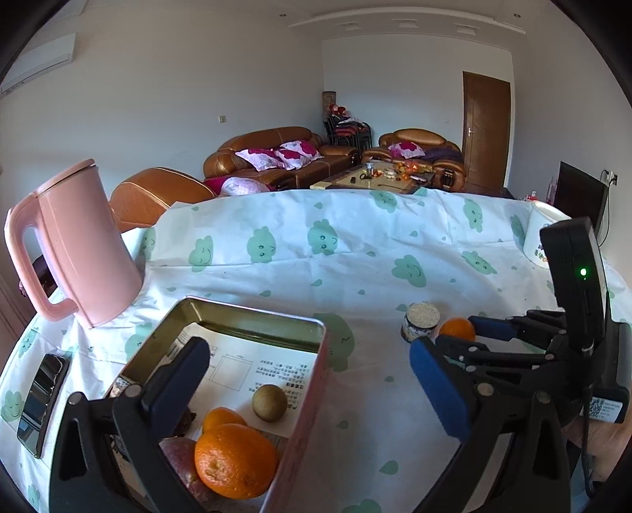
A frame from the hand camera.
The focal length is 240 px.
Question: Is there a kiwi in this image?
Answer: Yes

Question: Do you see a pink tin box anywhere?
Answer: Yes

